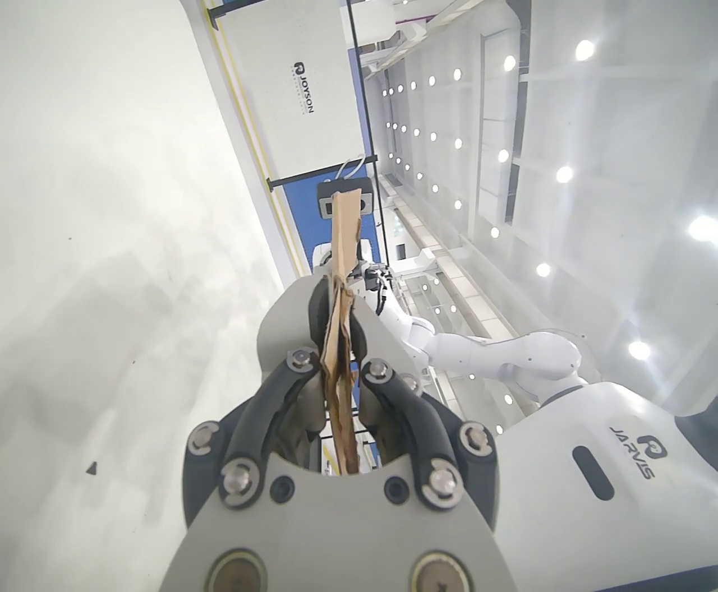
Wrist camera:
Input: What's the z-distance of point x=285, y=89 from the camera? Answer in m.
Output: 2.345 m or so.
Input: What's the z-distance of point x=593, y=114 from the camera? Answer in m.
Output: 3.200 m or so.
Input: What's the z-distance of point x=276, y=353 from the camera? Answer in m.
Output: 0.103 m or so.
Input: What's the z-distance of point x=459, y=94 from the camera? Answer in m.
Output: 5.323 m or so.
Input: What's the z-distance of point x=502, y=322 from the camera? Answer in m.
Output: 5.551 m or so.
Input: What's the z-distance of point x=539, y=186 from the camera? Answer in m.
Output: 4.273 m or so.
